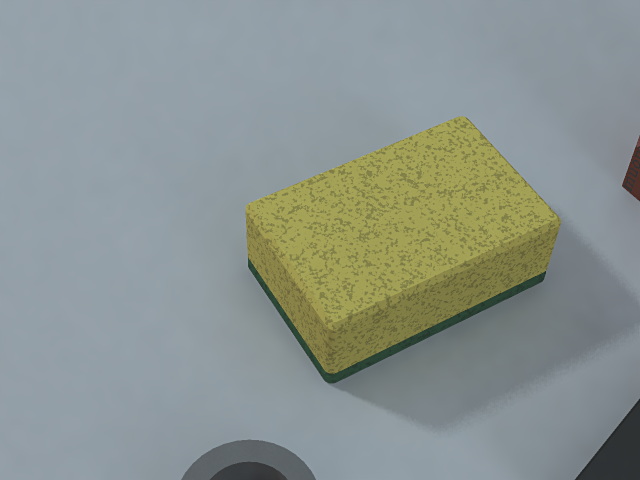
Which of these two is further from the camera: the sponge at (398,245), the spot at (286,173)? spot at (286,173)
How long would a straight line from the spot at (371,197) to the spot at (471,145) be? In cm, please. A rough figure will do. Number only. 5
How far away from the viewer does the spot at (405,370) sit? In cm, please. A rough figure will do. Number only. 41
State how much farther from the camera the spot at (471,145) is than the spot at (193,476). In cm, please. A rough figure will do. Number only. 7
